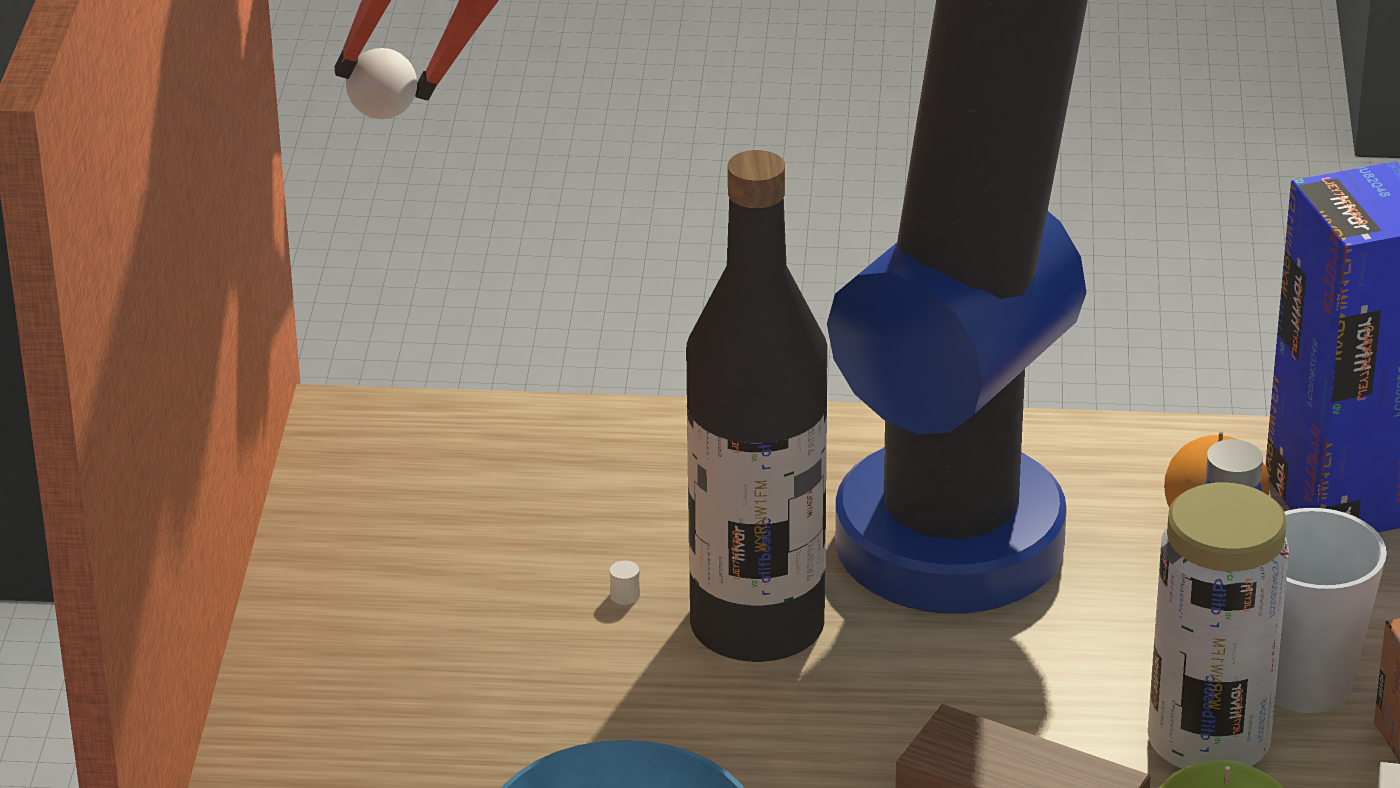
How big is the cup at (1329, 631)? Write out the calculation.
Physical span ≈ 10.8 cm
Opposite edges: (1326, 710), (1336, 511)
Span in the image = √((1336 − 1326)² + (710 − 511)²) = 199 px
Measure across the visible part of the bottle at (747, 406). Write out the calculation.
Physical span ≈ 7.5 cm
Opposite edges: (687, 406), (826, 406)
Span in the image = 826 − 687 = 139 px
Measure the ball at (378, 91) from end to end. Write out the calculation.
Physical span ≈ 4.2 cm
Opposite edges: (366, 115), (398, 53)
Span in the image = √((398 − 366)² + (115 − 53)²) = 70 px
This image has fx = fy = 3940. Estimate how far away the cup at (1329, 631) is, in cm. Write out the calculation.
Distance from the camera = focal length × physical span ÷ span in the image = 3940 × 10.8 ÷ 199 = 213.8 cm
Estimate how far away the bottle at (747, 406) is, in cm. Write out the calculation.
Distance from the camera = focal length × physical span ÷ span in the image = 3940 × 7.5 ÷ 139 = 212.6 cm
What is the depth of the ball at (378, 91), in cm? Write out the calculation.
Distance from the camera = focal length × physical span ÷ span in the image = 3940 × 4.2 ÷ 70 = 236.4 cm
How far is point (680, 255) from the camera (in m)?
3.734
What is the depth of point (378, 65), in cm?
235.0
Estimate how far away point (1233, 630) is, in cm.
204.3
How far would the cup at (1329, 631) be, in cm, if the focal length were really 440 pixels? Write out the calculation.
Distance from the camera = focal length × physical span ÷ span in the image = 440 × 10.8 ÷ 199 = 23.9 cm
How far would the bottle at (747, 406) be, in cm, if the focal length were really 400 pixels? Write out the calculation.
Distance from the camera = focal length × physical span ÷ span in the image = 400 × 7.5 ÷ 139 = 21.6 cm
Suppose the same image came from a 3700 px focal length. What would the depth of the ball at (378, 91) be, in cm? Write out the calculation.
Distance from the camera = focal length × physical span ÷ span in the image = 3700 × 4.2 ÷ 70 = 222.0 cm
